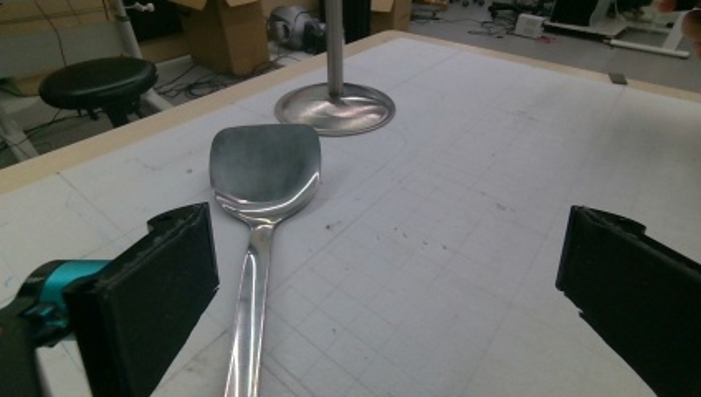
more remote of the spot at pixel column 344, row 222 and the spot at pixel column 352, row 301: spot at pixel column 344, row 222
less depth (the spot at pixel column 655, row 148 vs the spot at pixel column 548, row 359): spot at pixel column 548, row 359
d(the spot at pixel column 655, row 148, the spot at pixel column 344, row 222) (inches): 14.2
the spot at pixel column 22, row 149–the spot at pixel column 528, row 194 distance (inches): 71.8
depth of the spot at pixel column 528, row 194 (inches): 12.4
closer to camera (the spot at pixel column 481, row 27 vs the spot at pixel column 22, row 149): spot at pixel column 22, row 149
